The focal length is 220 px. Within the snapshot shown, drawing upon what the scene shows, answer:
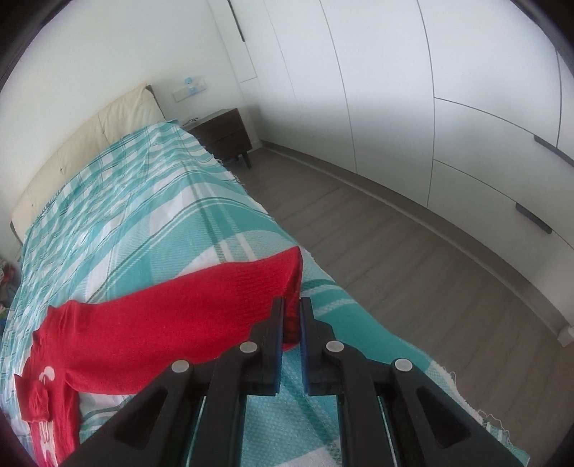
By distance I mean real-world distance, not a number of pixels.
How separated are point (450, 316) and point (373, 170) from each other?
25.39 inches

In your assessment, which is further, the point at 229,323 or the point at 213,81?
the point at 213,81

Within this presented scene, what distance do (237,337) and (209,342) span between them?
2.1cm

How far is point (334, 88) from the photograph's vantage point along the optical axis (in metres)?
0.72

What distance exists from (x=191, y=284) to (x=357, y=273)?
2.096 feet

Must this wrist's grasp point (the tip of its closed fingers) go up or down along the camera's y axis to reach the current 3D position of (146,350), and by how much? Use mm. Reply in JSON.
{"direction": "down", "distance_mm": 46}

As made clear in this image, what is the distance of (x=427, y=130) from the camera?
0.51 metres

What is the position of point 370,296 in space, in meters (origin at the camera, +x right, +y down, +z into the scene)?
(0.251, 0.155, 0.648)

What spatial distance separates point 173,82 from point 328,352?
72.80 inches

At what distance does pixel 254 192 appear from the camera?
1256 mm

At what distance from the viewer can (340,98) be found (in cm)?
73.9

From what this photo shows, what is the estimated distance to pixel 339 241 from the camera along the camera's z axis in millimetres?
838

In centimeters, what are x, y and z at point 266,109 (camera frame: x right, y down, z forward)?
(-16.5, -95.2, 130.8)

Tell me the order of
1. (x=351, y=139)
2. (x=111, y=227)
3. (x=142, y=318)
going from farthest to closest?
(x=351, y=139)
(x=111, y=227)
(x=142, y=318)

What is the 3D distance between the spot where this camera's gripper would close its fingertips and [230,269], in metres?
0.06

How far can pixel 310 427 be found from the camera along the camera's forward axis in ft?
0.29

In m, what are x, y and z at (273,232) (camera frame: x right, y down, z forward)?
(-0.016, -0.013, 0.203)

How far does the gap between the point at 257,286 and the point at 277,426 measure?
90 mm

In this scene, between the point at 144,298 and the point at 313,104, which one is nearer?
the point at 144,298

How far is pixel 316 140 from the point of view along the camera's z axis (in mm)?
1092

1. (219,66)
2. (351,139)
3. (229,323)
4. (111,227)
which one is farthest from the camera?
(219,66)

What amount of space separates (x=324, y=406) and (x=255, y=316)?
6.8cm

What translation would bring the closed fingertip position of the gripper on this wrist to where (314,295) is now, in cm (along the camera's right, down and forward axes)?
(1.4, -0.4, 1.4)

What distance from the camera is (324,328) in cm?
9.1

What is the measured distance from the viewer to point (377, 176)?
33.64 inches

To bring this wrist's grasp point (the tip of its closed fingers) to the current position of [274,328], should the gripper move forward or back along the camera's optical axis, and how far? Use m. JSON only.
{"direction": "back", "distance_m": 0.040}

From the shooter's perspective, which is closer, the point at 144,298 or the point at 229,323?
the point at 229,323
